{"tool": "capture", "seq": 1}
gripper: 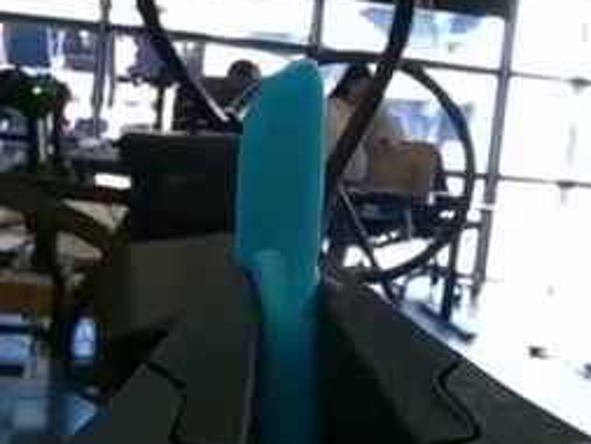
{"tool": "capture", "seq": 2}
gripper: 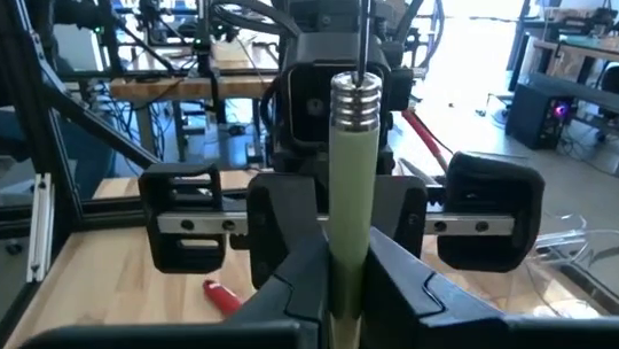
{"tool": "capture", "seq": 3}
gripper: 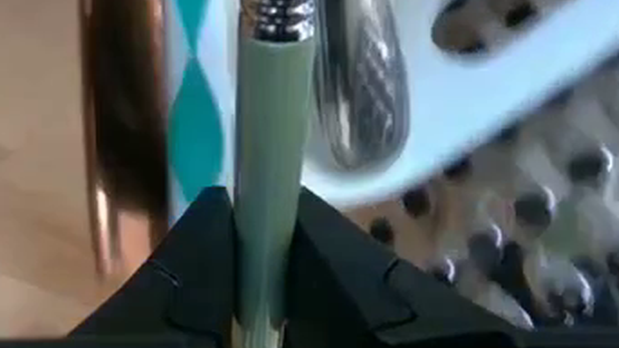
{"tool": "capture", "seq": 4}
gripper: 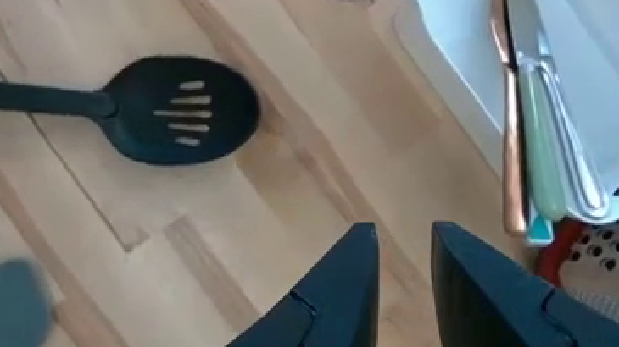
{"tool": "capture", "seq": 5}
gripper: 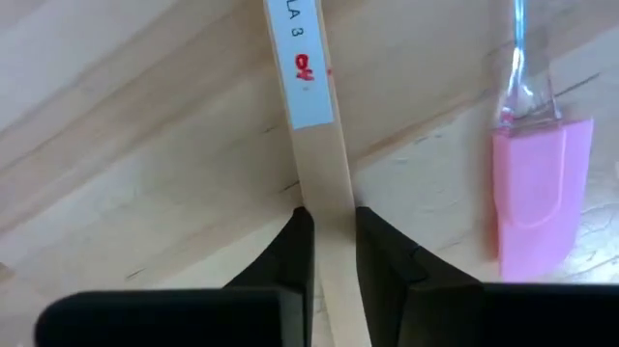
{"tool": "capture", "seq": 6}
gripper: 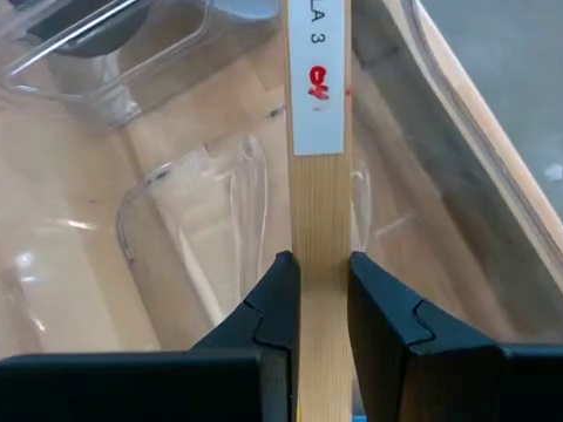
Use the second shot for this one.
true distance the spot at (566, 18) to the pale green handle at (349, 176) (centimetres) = 437
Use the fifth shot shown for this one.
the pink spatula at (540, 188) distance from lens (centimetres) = 10
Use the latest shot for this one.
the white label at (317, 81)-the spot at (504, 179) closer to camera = white label at (317, 81)
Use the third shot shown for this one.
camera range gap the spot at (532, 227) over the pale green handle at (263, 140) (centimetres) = 4
